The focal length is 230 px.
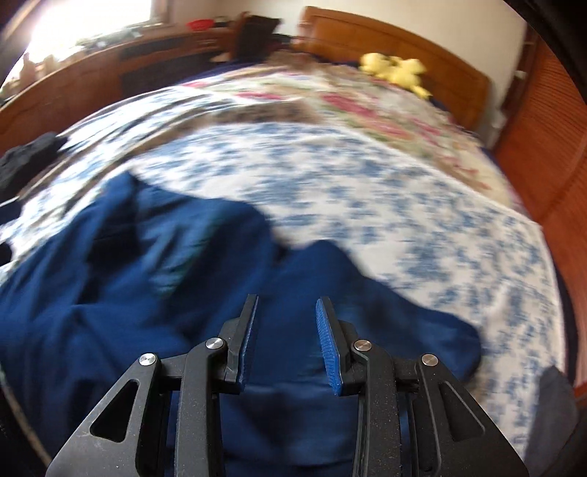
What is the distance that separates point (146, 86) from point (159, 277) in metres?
1.373

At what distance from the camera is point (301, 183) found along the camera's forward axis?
1.081ft

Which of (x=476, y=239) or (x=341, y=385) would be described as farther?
(x=476, y=239)

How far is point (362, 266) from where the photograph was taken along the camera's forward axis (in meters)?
0.250

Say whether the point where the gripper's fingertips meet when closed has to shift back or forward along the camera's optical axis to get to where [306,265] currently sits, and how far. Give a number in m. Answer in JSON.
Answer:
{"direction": "forward", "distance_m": 0.089}

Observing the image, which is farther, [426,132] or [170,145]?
[426,132]

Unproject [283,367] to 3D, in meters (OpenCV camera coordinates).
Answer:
(-0.003, 0.099, 0.160)

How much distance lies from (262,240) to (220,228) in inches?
1.76

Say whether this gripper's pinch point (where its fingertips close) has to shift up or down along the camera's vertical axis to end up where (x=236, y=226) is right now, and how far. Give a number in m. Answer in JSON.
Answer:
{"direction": "up", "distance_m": 0.054}

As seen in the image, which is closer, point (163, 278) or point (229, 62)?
point (163, 278)

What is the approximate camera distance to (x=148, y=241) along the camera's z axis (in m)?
0.197

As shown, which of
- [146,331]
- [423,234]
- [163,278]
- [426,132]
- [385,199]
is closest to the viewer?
[146,331]

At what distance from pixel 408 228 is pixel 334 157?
0.189m

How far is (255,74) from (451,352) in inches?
42.65

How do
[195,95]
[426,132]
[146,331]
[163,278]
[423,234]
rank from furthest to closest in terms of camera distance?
[426,132]
[195,95]
[423,234]
[163,278]
[146,331]

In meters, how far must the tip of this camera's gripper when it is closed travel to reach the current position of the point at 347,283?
0.097

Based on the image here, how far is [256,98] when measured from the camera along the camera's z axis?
56.2 cm

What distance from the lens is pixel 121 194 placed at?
0.211 meters

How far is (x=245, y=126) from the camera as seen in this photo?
43.1 cm

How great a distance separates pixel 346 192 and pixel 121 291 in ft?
1.049

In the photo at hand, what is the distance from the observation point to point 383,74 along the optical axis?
3.271ft

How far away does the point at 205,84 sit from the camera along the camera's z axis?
0.637 meters

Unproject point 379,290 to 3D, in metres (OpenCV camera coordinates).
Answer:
(0.097, 0.050, 0.219)

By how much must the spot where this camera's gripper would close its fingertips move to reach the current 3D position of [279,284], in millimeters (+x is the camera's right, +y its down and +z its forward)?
(-8, 2, 76)

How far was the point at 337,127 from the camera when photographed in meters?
0.494

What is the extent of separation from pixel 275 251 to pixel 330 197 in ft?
0.463

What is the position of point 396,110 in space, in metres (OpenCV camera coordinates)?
(0.509, -0.619, 0.832)
